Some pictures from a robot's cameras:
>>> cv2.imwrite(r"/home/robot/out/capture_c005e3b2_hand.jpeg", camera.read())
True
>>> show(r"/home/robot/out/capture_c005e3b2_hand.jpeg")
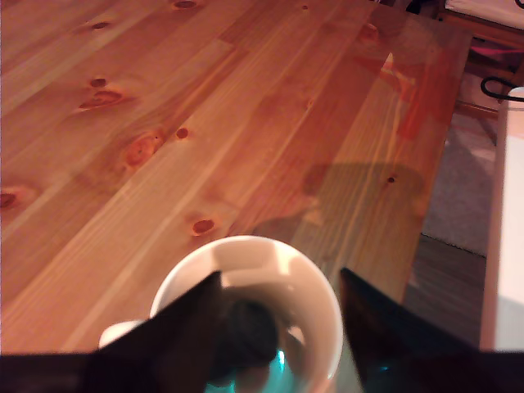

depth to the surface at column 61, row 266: 0.251m.
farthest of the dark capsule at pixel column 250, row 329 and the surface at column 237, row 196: The surface at column 237, row 196.
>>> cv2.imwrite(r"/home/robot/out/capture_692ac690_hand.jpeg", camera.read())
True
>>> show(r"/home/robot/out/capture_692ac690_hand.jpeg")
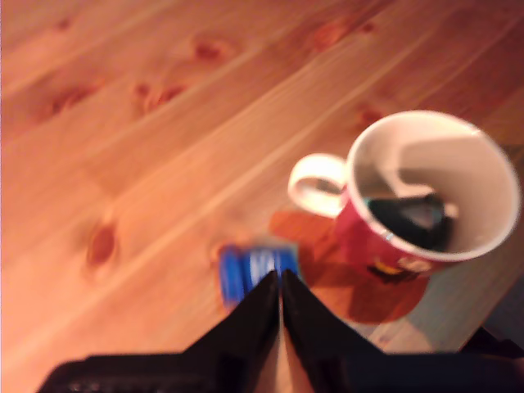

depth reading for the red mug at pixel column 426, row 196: 0.236m.
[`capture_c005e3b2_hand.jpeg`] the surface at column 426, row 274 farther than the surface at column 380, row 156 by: 0.750m.
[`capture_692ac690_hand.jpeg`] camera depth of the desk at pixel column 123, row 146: 0.283m.
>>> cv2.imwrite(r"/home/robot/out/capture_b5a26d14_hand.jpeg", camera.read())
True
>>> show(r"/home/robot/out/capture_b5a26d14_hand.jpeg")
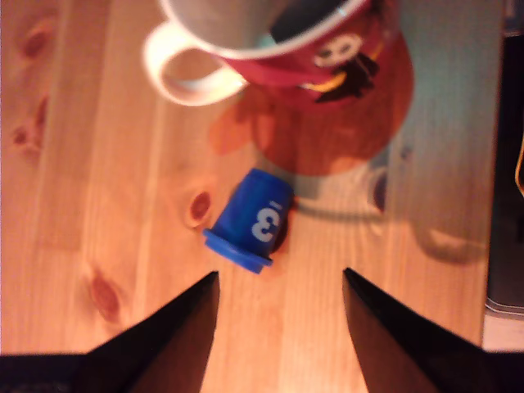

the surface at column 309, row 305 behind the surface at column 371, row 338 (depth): 0.086m.
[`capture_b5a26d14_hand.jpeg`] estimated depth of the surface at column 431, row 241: 0.165m.
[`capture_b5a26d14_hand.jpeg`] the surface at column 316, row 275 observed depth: 0.182m.
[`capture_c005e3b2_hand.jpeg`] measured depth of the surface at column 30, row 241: 0.260m.
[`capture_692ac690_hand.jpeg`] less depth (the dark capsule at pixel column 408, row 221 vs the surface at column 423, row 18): The dark capsule at pixel column 408, row 221.
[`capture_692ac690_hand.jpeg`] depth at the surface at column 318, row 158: 0.202m.
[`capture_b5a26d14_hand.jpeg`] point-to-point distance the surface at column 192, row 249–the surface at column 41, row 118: 0.152m.
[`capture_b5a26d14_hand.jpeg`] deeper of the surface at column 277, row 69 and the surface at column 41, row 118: The surface at column 41, row 118.
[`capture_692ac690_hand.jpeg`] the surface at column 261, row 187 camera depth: 0.270m.
